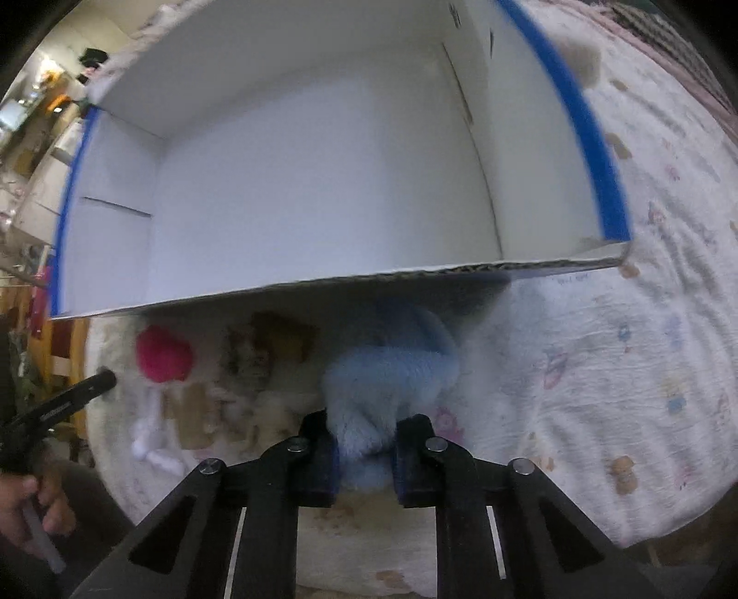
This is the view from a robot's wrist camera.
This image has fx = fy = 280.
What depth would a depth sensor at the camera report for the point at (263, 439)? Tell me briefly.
The point at (263, 439) appears at a camera distance of 16.4 centimetres.

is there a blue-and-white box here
yes

